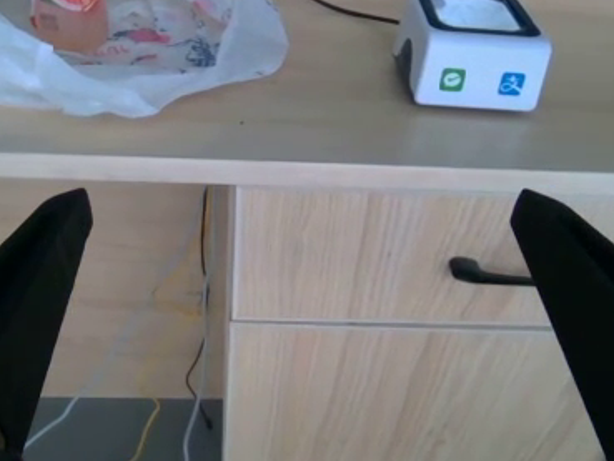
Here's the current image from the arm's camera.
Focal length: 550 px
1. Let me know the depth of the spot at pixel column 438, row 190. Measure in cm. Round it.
39
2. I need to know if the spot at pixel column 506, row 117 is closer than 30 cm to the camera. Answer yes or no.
No.
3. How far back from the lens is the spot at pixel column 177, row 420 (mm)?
1242
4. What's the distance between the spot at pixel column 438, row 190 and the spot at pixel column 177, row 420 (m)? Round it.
1.05
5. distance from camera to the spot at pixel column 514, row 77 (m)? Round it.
0.44
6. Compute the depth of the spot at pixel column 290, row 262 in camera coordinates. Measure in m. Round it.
0.42
